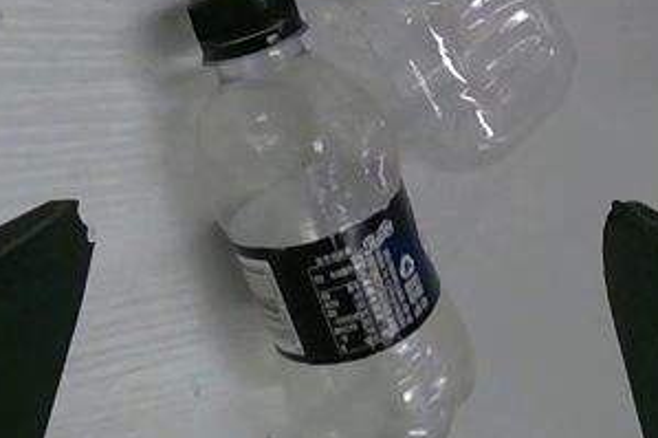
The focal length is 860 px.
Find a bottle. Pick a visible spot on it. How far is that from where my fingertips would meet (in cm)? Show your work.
Where the fingertips would meet: pixel (342, 218), depth ~ 14.9 cm
Bottle: pixel (298, 161), depth ~ 23.8 cm
Ahead = object depth - fingertip depth = 23.8 - 14.9 = 8.9 cm
Right of the fingertips ~ -1.6 cm
Down from the fingertips ~ -0.6 cm
Distance = sqrt(ahead**2 + right**2 + down**2) = sqrt(8.9**2 + (-1.6)**2 + (-0.6)**2) = 9.1 cm
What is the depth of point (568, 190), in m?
0.371
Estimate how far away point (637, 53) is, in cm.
38.4
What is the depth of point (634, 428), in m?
0.421
